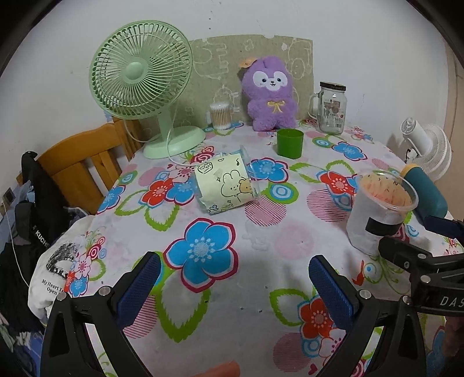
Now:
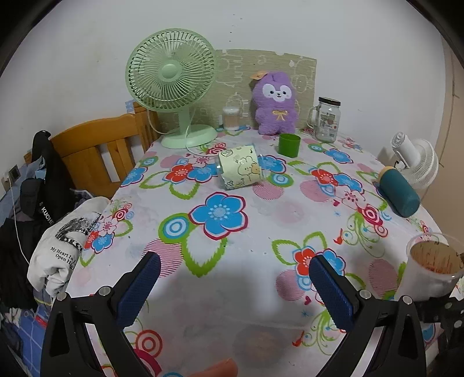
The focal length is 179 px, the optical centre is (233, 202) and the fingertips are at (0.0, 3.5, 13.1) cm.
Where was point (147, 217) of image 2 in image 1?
[120, 256]
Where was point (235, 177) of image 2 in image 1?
[219, 200]
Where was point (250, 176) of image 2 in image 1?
[239, 196]
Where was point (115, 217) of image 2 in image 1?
[89, 255]
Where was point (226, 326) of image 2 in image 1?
out of view
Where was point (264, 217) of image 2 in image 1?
[260, 253]
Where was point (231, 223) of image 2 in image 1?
[216, 266]
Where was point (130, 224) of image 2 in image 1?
[102, 265]
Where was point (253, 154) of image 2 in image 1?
[240, 166]
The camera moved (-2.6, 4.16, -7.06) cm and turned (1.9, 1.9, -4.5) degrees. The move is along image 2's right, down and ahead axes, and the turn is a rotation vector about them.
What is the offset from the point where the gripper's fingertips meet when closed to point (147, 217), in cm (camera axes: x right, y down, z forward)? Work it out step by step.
Same point in image 1: (120, 256)
Lens distortion: too large to triangulate
Depth ≈ 25.6 cm
Right of the camera ≈ -13.5 cm
Down from the camera ≈ 2.3 cm
Offset = (right, down, depth) - fingertips = (-13.5, 2.3, 25.6) - (0.0, 3.5, 13.1) = (-13.5, -1.2, 12.5) cm
Between the fingers? no
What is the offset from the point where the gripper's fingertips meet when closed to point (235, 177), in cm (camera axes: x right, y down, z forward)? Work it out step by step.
Same point in image 1: (219, 200)
Lens distortion: small
With the camera's turn undone = (219, 200) rotated by (-1.9, -1.9, 4.5) degrees = (213, 205)
Parallax in y = 205 - 177 = 28 px
Pixels from centre = 205 - 202 = 3 px
Depth = (focal length * move down - pixels from centre * move ahead) / parallax = (179 * 4.16 - 3 * (-7.06)) / 28 = (744.64 - (-21.18)) / 28 = 765.82 / 28 = 27.4 cm
Right of the camera = (x - centre x) * depth / focal length = (235 - 233) * 27.4 / 179 = 0.3 cm
Down from the camera = (y - centre y) * depth / focal length = (177 - 202) * 27.4 / 179 = -3.8 cm
Offset = (right, down, depth) - fingertips = (0.3, -3.8, 27.4) - (0.0, 3.5, 13.1) = (0.3, -7.3, 14.3) cm
Between the fingers? no
